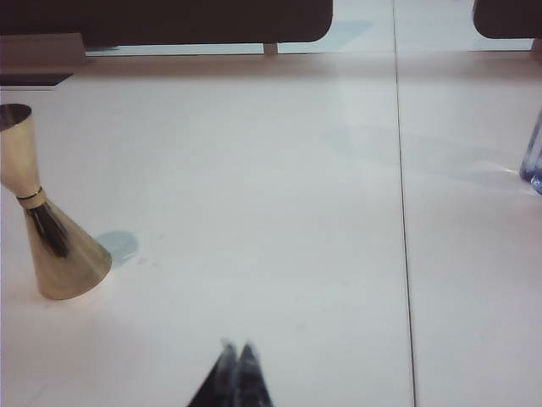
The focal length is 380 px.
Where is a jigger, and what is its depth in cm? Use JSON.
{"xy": [72, 262], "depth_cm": 26.6}
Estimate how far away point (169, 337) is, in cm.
23.9
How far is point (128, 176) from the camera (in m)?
0.389
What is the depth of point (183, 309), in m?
0.256
